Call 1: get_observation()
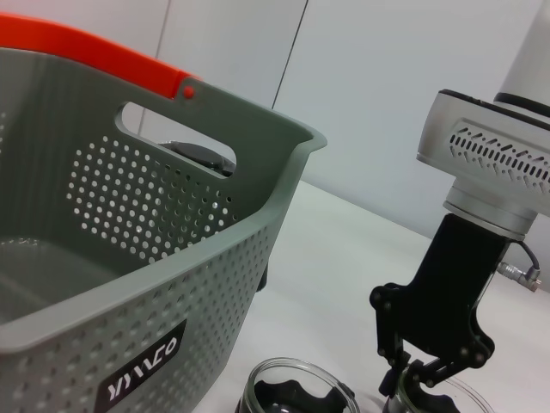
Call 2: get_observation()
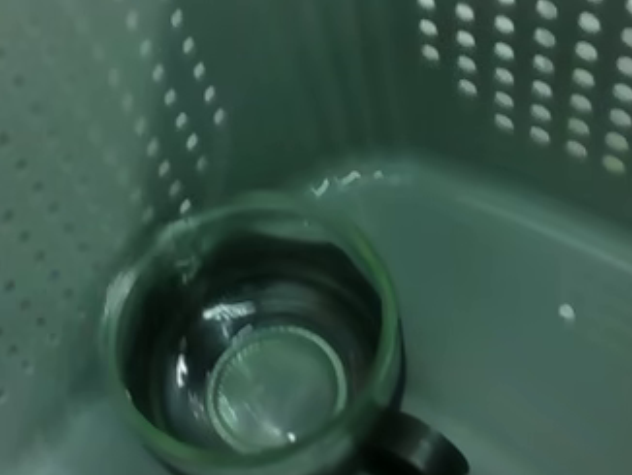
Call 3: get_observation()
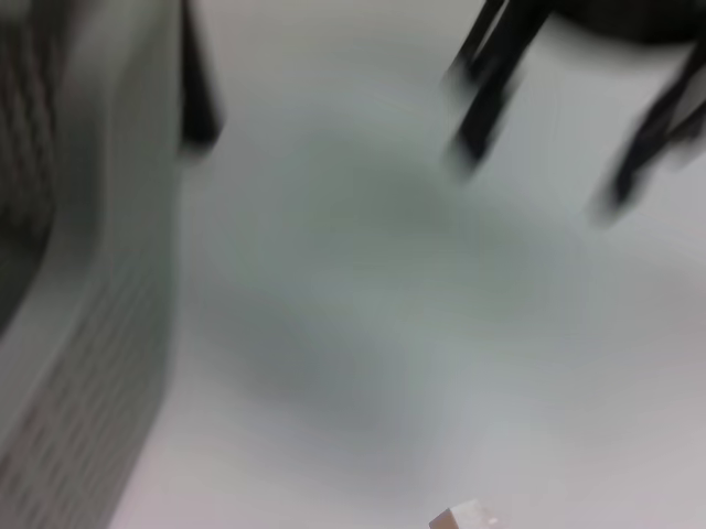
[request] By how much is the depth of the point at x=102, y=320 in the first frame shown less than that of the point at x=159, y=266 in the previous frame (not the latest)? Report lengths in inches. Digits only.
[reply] 5.4
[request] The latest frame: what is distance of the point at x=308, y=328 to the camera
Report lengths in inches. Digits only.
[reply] 11.9
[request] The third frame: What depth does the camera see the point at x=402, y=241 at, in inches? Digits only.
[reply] 13.3
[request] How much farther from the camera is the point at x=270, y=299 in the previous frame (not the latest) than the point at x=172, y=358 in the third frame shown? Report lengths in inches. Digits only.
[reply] 1.7
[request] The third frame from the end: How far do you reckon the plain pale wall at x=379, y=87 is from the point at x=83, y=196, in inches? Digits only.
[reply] 22.3
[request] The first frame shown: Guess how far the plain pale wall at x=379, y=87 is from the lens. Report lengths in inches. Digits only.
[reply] 33.8
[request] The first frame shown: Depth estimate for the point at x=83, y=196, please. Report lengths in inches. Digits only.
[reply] 17.4
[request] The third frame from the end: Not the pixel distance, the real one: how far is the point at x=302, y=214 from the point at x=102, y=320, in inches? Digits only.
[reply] 23.8
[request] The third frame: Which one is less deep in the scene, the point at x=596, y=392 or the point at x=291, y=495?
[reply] point at x=291, y=495
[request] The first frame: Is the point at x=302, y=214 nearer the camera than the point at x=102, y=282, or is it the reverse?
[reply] point at x=102, y=282
